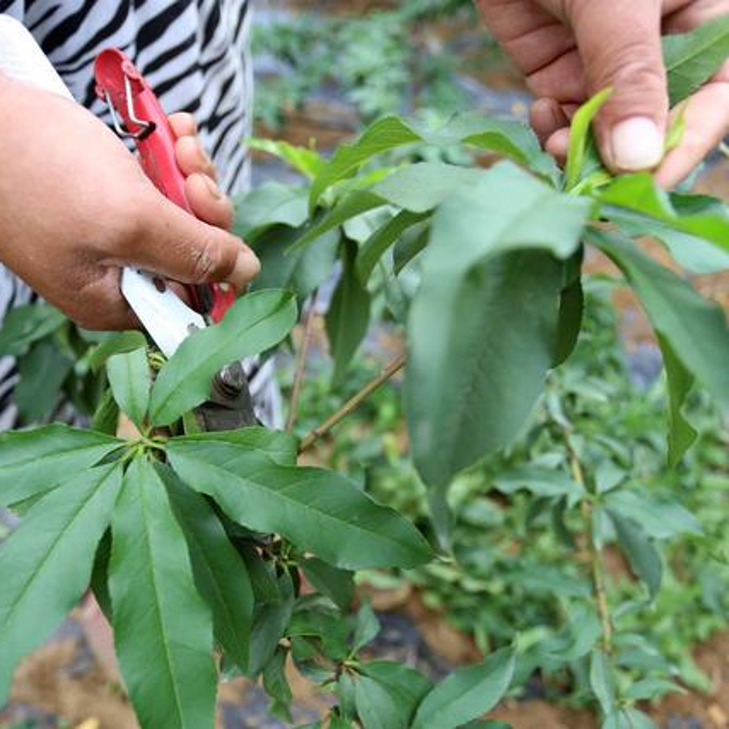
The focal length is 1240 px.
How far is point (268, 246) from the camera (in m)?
0.49
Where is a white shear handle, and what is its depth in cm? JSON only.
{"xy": [41, 75], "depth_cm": 44.3}
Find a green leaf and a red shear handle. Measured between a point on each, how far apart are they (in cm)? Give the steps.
Green leaf: pixel (473, 314), depth ≈ 31.0 cm
Red shear handle: pixel (152, 147), depth ≈ 46.6 cm
Gap in the image plane ≈ 12.8 cm
Depth gap = 46.6 - 31.0 = 15.6 cm
Straight-line distance = sqrt(gap in the image plane^2 + depth gap^2) = sqrt(12.8^2 + 15.6^2) = 20.2 cm
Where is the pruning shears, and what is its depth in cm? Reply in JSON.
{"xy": [164, 178], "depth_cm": 46.5}
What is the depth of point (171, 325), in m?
0.44
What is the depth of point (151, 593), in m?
0.37
